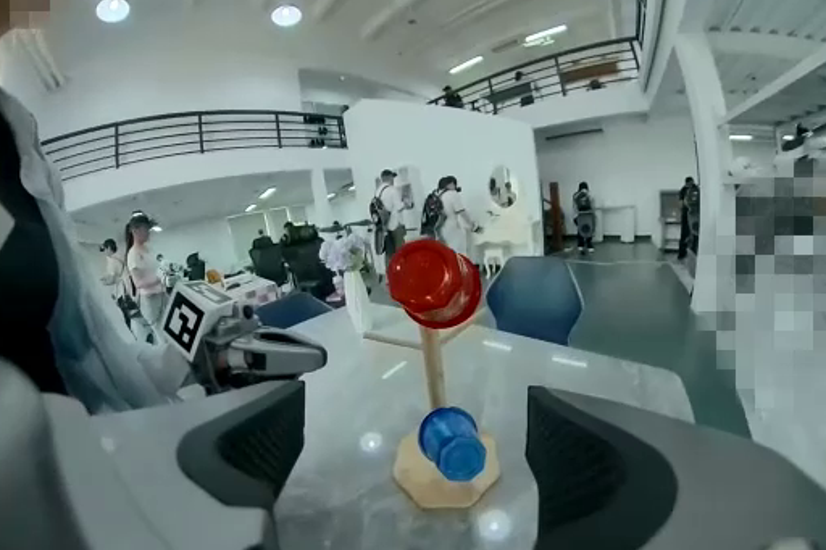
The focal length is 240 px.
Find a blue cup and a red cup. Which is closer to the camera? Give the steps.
Blue cup: at (449, 434), depth ≈ 22.1 cm
Red cup: at (438, 286), depth ≈ 14.5 cm
Comparison: 14.5 < 22.1
Closer to the camera: red cup
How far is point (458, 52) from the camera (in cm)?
614.9
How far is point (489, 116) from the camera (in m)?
3.083
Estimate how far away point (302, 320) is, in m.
1.007
